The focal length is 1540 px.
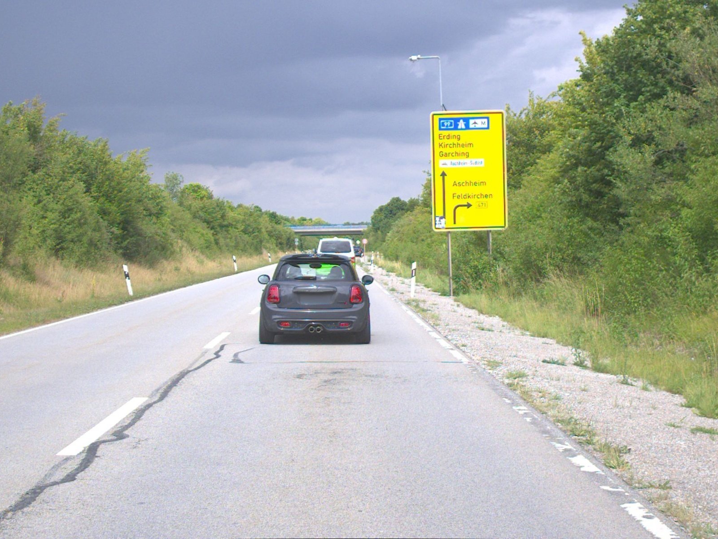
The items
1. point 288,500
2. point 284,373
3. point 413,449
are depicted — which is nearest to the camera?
point 288,500

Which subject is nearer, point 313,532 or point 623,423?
point 313,532

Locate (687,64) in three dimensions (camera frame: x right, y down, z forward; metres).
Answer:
(7.06, -4.38, 33.04)

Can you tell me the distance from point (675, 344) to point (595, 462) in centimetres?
1481

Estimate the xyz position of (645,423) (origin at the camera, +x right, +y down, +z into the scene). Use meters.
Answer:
(2.59, 1.38, 13.88)

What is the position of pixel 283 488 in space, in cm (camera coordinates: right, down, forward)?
(-48, 138, 979)

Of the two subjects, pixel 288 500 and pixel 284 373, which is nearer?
pixel 288 500

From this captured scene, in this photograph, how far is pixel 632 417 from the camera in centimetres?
1443

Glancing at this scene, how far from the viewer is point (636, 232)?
34.4m

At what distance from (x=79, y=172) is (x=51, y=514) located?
53.9 m

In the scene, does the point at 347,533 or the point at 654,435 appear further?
the point at 654,435

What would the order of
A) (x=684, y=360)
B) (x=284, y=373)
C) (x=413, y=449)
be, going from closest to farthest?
(x=413, y=449), (x=284, y=373), (x=684, y=360)

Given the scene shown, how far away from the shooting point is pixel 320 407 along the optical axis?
1461 cm

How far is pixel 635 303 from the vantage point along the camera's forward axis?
1168 inches

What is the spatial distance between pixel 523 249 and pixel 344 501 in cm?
3578

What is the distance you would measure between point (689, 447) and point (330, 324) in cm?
1098

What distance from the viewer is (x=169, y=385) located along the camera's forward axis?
16.8 metres

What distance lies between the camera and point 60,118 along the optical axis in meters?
64.0

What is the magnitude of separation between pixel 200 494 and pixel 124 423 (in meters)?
3.80

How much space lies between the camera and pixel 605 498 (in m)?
9.34

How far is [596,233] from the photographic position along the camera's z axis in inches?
1501

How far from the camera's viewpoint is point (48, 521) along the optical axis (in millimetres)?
8467

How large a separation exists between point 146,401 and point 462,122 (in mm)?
35496
